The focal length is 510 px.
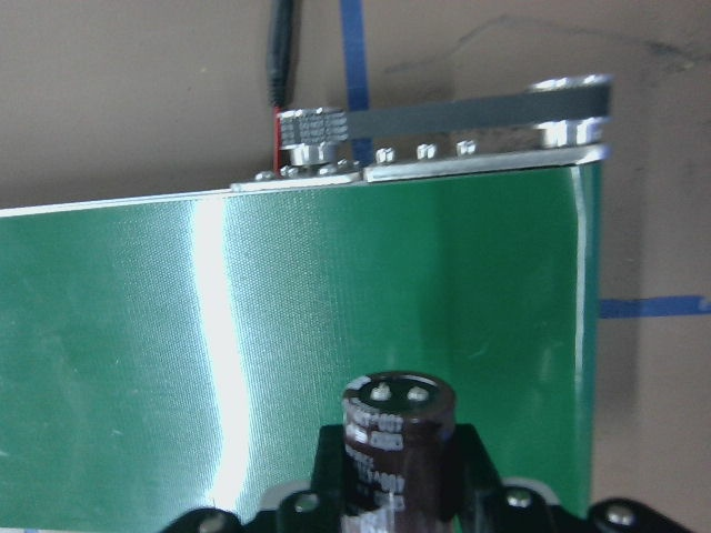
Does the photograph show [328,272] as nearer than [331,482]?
No

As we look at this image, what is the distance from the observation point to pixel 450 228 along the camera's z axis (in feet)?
0.607

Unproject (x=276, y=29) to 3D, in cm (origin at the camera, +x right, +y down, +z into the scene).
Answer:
(-3.9, -10.6, 23.2)

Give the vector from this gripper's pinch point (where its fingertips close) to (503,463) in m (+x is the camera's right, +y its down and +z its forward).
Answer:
(0.046, 0.020, 0.045)

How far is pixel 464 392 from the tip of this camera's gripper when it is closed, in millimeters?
51

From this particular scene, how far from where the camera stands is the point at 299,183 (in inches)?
7.51

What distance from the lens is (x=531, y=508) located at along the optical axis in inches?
4.26

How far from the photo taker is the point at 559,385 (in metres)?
0.194

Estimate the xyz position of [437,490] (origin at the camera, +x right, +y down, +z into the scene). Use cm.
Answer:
(1.9, 5.6, 12.8)

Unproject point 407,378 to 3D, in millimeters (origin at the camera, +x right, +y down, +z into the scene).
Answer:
(13, 33, 145)

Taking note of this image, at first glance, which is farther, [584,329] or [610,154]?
[610,154]

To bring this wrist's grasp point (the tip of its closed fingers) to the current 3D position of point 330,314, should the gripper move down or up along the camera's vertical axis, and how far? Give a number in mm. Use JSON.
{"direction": "up", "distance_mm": 40}

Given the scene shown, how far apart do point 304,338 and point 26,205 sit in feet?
0.620

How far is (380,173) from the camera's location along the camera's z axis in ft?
0.598

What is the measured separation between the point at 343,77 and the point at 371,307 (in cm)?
11.3

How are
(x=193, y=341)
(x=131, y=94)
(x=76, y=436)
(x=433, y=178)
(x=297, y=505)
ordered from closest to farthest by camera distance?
(x=297, y=505), (x=433, y=178), (x=193, y=341), (x=76, y=436), (x=131, y=94)

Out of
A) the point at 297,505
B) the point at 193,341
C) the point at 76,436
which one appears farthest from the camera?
the point at 76,436

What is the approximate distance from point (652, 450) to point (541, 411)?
0.371 ft

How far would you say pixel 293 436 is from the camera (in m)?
0.216

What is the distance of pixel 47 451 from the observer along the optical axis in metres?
0.238

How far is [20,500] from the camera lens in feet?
0.808

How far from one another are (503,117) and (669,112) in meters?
0.100

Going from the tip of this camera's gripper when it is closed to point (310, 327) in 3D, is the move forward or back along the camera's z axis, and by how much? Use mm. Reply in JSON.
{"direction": "forward", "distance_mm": 44}

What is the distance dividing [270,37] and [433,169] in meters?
0.111

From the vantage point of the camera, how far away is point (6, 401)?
9.24 inches

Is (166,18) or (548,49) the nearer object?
(548,49)

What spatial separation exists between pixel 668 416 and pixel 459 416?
131 mm
